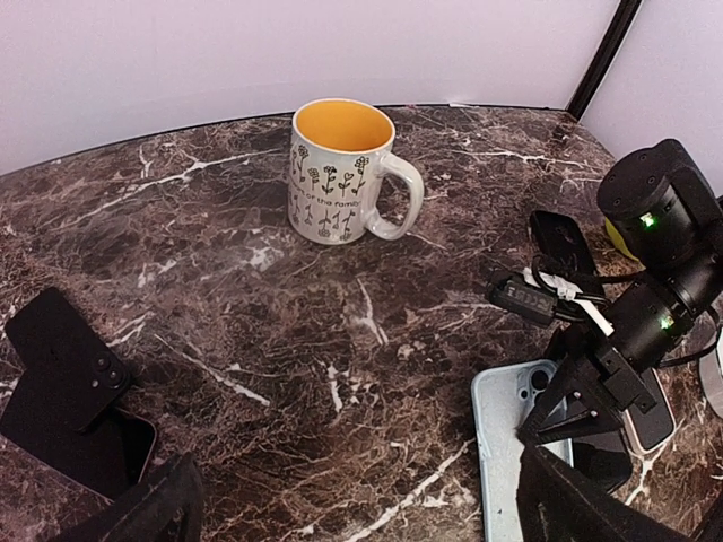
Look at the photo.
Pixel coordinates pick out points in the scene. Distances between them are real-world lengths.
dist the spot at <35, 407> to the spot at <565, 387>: 40.4 cm.
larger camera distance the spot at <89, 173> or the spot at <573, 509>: The spot at <89, 173>.
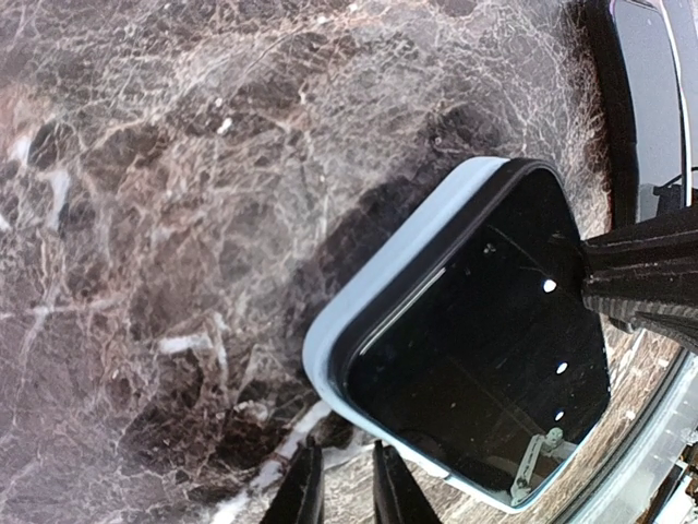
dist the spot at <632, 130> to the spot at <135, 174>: 15.6 cm.
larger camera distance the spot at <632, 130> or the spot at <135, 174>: The spot at <632, 130>.
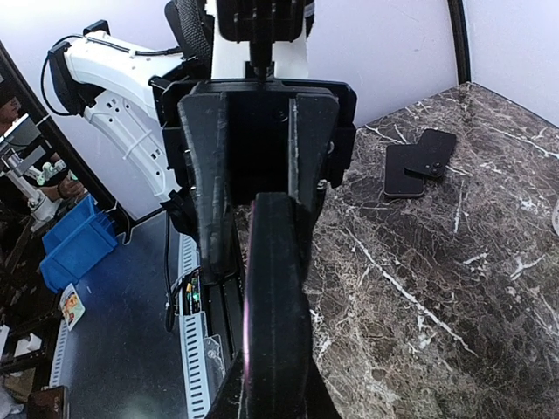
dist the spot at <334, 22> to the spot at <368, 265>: 50.8 cm.
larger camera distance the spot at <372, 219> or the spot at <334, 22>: The spot at <334, 22>.
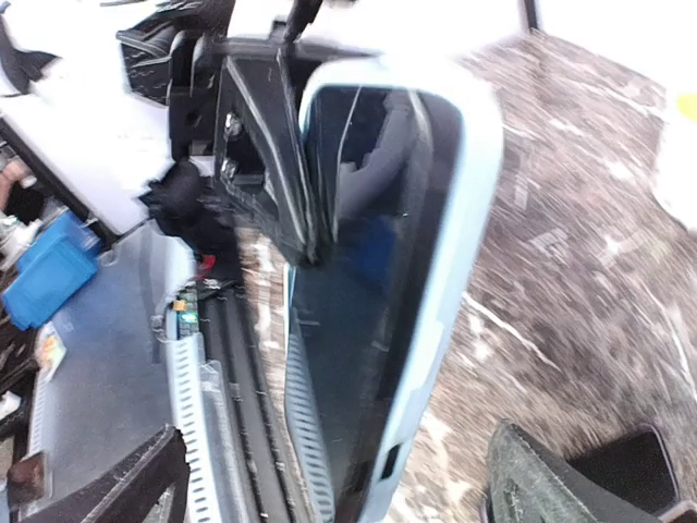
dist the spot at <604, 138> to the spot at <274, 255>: 45.9 cm.
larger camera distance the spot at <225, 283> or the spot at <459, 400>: The spot at <225, 283>.
